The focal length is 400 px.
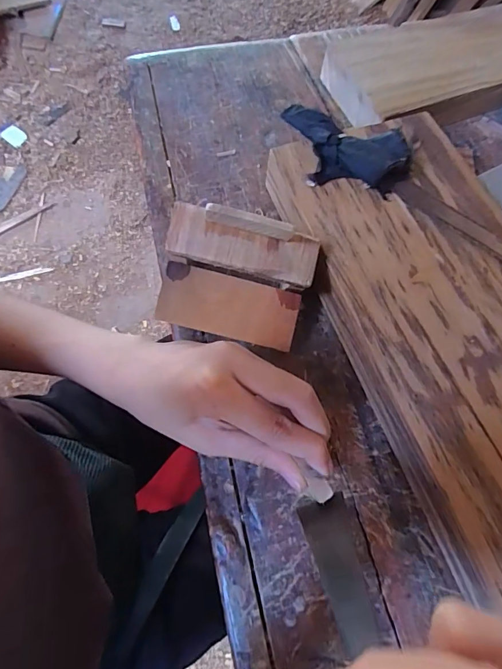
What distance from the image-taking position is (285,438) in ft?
0.724

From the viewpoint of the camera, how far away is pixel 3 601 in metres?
0.225

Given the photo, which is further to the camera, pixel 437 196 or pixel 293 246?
pixel 437 196

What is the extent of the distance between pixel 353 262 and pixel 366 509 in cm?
15.6

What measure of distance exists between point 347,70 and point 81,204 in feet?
3.981

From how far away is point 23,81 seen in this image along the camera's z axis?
1412 millimetres

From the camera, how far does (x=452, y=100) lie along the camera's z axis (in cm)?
33.8

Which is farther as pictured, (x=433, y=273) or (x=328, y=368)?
(x=328, y=368)

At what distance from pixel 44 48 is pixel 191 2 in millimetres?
722

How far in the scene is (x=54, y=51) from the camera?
4.806 feet

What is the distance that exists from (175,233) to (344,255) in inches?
4.45

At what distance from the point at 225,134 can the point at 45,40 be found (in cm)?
165.4

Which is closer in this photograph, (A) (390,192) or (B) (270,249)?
(B) (270,249)

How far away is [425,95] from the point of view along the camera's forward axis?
32.8cm

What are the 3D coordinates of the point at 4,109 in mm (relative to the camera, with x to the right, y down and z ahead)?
(-891, -823, 1381)

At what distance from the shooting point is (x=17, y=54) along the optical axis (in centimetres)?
143.0

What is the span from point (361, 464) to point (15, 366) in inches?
11.04

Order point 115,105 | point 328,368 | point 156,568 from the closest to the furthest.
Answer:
1. point 328,368
2. point 156,568
3. point 115,105

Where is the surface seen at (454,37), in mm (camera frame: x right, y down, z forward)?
(204, -297, 359)

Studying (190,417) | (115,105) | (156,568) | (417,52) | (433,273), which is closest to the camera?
(190,417)

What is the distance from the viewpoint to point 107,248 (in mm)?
1280

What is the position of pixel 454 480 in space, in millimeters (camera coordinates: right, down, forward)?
(110, 76, 227)

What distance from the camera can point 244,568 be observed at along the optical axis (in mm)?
257
